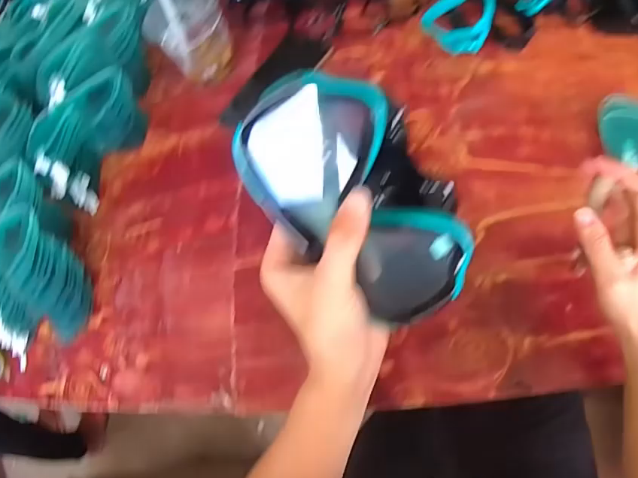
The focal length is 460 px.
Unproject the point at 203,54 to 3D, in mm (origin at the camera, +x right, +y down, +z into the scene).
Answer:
(-159, -236, 552)

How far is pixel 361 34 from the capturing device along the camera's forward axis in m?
0.558

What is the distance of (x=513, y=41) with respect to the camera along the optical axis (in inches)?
19.69

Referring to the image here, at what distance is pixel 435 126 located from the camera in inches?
19.21

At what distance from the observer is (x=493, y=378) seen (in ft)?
1.251

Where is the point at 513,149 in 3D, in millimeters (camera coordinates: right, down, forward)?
(203, -100, 457)

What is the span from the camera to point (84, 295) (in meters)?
0.499

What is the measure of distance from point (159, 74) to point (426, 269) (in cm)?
51.9

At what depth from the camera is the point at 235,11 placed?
0.585m

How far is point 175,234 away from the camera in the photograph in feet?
1.682

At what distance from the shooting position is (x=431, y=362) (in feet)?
1.317

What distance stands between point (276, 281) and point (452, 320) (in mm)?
199

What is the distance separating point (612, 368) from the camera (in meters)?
0.362

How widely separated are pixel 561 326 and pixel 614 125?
8.96 inches

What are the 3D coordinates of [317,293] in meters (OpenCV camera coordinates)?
(-0.001, 0.031, 0.263)
